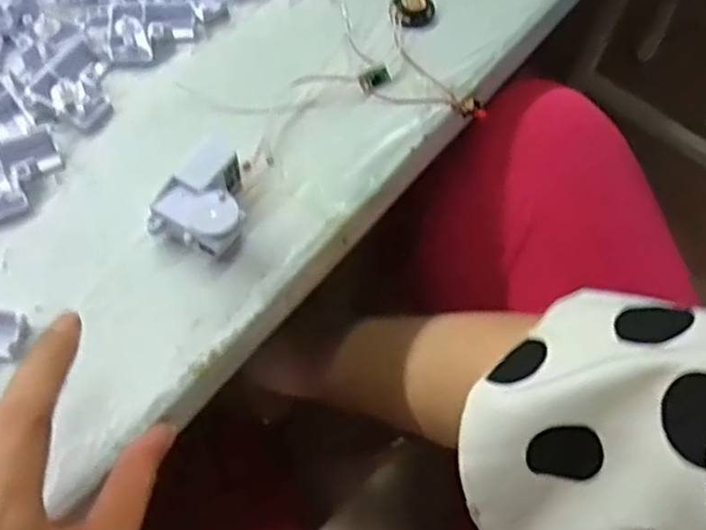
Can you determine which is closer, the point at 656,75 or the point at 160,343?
the point at 160,343

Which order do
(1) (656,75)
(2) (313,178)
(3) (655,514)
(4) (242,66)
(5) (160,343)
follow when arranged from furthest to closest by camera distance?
(1) (656,75) > (4) (242,66) > (2) (313,178) > (5) (160,343) > (3) (655,514)

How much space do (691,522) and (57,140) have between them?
324 mm

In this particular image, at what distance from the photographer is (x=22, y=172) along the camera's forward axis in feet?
1.138

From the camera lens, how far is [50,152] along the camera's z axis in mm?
356

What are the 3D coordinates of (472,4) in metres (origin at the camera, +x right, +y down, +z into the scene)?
(0.071, -0.154, 0.432)

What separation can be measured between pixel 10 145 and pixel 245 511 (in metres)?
0.291

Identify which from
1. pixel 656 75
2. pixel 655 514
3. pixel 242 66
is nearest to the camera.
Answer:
pixel 655 514

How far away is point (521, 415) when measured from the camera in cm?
29.2

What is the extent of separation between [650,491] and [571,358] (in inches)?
2.29

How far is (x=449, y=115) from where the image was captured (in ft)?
1.281

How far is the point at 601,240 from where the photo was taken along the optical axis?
420mm

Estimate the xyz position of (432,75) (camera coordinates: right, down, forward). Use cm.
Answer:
(4.4, -10.4, 40.0)

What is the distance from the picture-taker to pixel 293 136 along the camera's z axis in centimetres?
37.7

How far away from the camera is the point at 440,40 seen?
416mm

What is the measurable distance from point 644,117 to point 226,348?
1.028m

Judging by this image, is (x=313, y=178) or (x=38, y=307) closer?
(x=38, y=307)

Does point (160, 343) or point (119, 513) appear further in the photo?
point (160, 343)

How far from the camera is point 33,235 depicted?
0.342 metres

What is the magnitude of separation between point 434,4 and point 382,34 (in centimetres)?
4.2

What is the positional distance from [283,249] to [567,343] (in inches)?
5.27

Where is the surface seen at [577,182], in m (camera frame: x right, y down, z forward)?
(0.131, -0.048, 0.427)

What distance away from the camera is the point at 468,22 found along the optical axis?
0.424 meters
